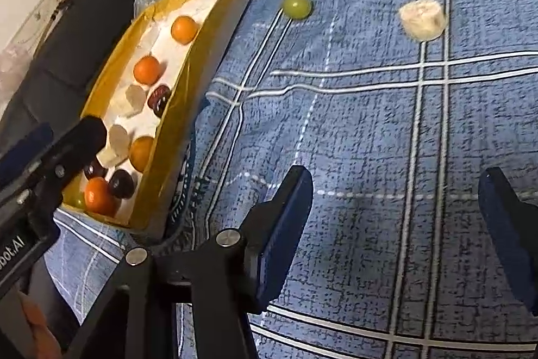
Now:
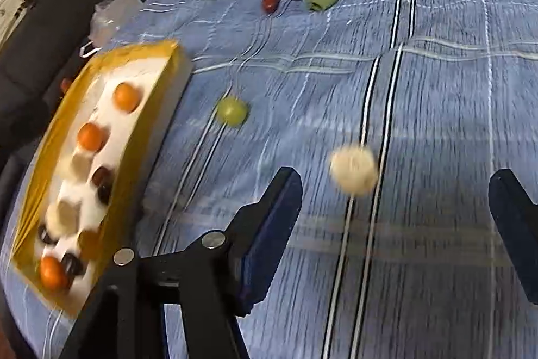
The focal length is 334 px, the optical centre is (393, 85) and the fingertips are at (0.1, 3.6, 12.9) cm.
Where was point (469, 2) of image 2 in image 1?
out of view
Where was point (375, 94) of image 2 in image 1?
out of view
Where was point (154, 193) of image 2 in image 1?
[219, 86]
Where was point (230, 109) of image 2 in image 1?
[296, 3]
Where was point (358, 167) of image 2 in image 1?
[426, 10]
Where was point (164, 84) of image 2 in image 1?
[225, 2]
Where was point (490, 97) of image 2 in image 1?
out of view
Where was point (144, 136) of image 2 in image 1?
[206, 47]
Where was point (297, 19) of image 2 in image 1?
out of view
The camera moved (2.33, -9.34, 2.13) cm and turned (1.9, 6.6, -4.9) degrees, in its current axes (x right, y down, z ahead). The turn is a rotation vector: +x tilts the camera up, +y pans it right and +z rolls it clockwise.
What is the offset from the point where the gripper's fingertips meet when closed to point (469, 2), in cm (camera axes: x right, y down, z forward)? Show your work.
Same point in image 1: out of view, so can't triangulate
Depth ≈ 31.6 cm
Right of the camera ≈ 7.5 cm
Down from the camera ≈ -8.1 cm
Offset = (right, down, depth) - fingertips = (7.5, -8.1, 31.6) - (0.1, 3.6, 12.9) = (7.4, -11.7, 18.7) cm
Would closing now pinch that exact spot? no
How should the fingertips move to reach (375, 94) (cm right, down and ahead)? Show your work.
Same point in image 1: out of view, so can't triangulate
Depth ≈ 25.2 cm
Right of the camera = (x - centre x) * depth / focal length = (375 - 393) * 25.2 / 334 = -1.4 cm
Down from the camera = (y - centre y) * depth / focal length = (94 - 85) * 25.2 / 334 = 0.7 cm
Offset = (right, down, depth) - fingertips = (-1.4, 0.7, 25.2) - (0.1, 3.6, 12.9) = (-1.5, -2.9, 12.3) cm
Would closing now pinch that exact spot? no
